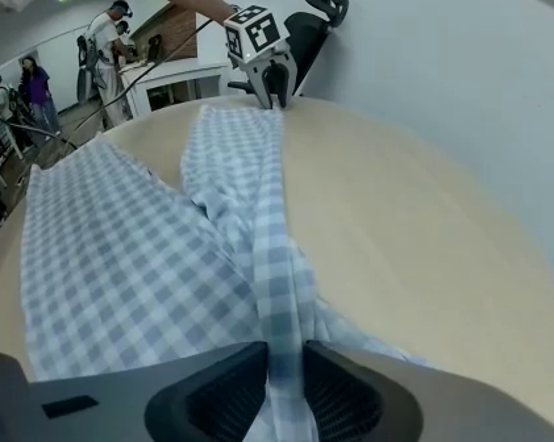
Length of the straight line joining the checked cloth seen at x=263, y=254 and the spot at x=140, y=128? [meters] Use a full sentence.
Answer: The vector from the checked cloth seen at x=263, y=254 to the spot at x=140, y=128 has a length of 0.402 meters.
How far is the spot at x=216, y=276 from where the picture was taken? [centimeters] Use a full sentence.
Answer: The distance between the lens and the spot at x=216, y=276 is 14.0 centimeters.
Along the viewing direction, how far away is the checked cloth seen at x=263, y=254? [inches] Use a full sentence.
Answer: The checked cloth seen at x=263, y=254 sits 5.9 inches from the camera.
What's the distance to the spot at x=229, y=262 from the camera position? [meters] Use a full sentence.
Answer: Seen from the camera, the spot at x=229, y=262 lies at a depth of 0.149 meters.
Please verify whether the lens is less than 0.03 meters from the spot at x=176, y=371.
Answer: no
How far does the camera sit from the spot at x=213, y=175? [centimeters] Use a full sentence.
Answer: The z-distance from the camera to the spot at x=213, y=175 is 23.5 centimeters.
